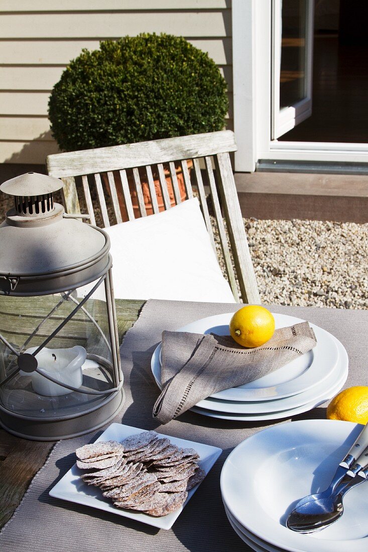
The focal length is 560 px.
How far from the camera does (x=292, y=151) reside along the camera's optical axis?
3748 mm

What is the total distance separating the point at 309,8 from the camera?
421cm

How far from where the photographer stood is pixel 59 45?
4.00 metres

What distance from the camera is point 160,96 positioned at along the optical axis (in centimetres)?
320

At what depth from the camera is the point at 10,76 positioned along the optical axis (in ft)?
13.8

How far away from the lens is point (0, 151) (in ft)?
14.7

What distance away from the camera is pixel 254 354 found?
1.06m

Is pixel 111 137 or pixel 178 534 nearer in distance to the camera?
pixel 178 534

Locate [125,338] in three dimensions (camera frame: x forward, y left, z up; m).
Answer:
(1.21, 0.13, -0.14)

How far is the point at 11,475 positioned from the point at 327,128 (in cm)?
499

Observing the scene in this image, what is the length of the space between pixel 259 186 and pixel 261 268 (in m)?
0.72

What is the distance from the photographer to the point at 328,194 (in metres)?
3.63

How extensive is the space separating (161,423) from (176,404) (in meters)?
0.05

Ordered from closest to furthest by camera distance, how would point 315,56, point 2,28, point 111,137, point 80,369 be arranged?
point 80,369, point 111,137, point 2,28, point 315,56

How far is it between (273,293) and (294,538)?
2.49 meters

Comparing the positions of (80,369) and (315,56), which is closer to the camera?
(80,369)

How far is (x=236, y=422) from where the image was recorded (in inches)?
36.8

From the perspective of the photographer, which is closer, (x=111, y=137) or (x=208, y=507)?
(x=208, y=507)

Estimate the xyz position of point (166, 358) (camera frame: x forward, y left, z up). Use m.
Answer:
(1.04, 0.03, -0.15)

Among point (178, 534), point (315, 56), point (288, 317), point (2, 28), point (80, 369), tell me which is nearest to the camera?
point (178, 534)

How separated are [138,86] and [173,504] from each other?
2.83 meters

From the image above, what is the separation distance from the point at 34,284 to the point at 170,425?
331 millimetres

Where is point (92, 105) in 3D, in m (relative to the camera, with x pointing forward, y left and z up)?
(3.25, 0.53, 0.99)
